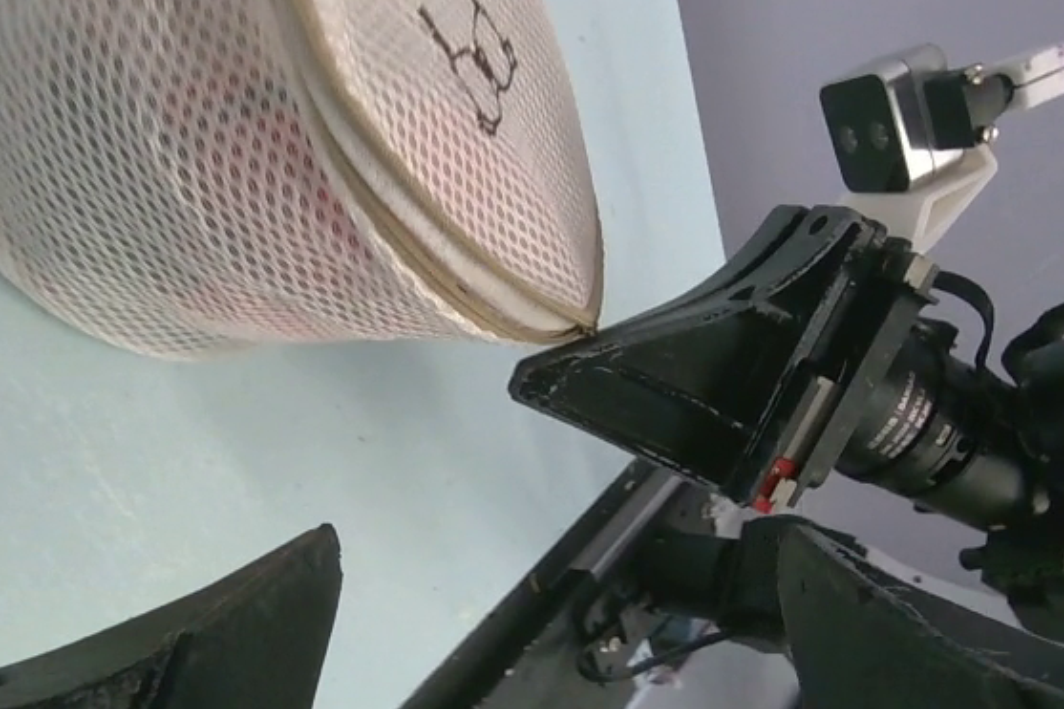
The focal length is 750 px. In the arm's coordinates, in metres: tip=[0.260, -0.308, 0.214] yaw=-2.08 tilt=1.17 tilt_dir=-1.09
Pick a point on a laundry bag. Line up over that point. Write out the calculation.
Laundry bag: at (203, 174)
Going straight down, the gripper lands at: (125, 509)
Gap right in the image ≈ -0.026 m, ignoring height (the point only appears right of the landing spot because of the viewpoint)
Gap up in the image ≈ 0.089 m
Image right, in the arm's axes = (cos(yaw), sin(yaw)) = (cos(-2.08), sin(-2.08)) = (-0.487, -0.873)
Image up, in the arm's axes = (-sin(yaw), cos(yaw)) = (0.873, -0.487)
Move = gap right · image right + gap up · image up = -0.026 · (-0.487, -0.873) + 0.089 · (0.873, -0.487) = (0.090, -0.021) m
Goal = tip + move = (0.260, -0.308) + (0.090, -0.021) = (0.350, -0.329) m
Length of the move = √(0.090² + (-0.021)²) = 0.092 m
Lined up to begin with (within 0.02 m)? 0.092 ≥ 0.02, so no
